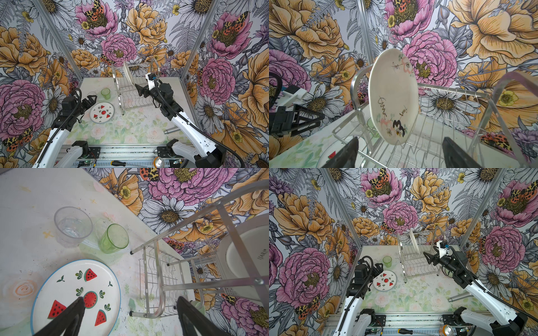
Compared with the jaws, the upright cream plate seen at [394, 98] is off to the left.
Along the tool axis, the upright cream plate seen at [394, 98] sits beyond the tool tip by 11.9 cm.
